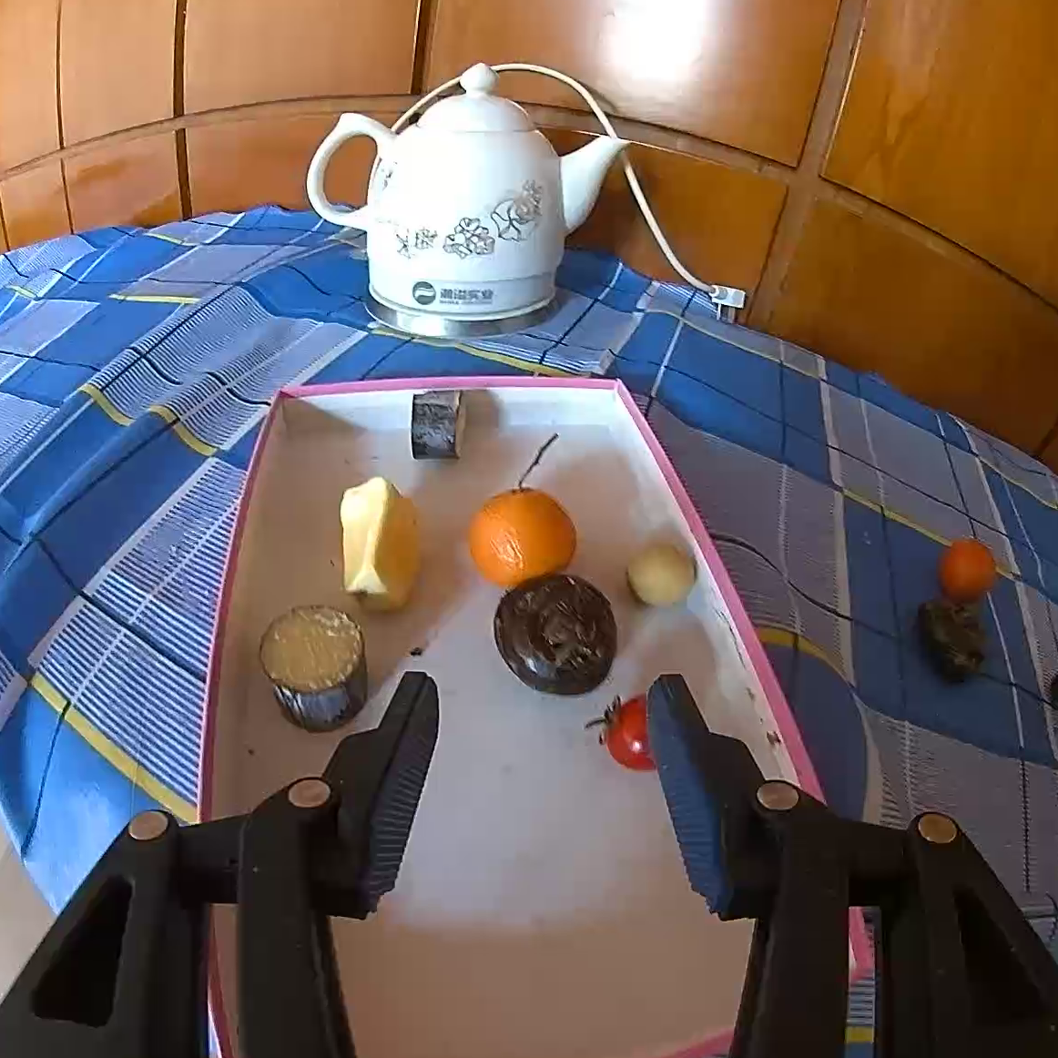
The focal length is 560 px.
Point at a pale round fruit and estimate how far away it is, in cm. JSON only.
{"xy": [660, 574], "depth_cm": 21.9}
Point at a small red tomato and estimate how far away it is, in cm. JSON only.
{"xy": [627, 732], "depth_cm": 17.0}
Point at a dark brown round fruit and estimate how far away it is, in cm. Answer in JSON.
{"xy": [554, 635], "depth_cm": 18.7}
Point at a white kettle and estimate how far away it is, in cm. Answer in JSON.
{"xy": [461, 203], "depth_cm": 30.8}
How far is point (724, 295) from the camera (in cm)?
45.6
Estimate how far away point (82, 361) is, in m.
0.32
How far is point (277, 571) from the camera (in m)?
0.21
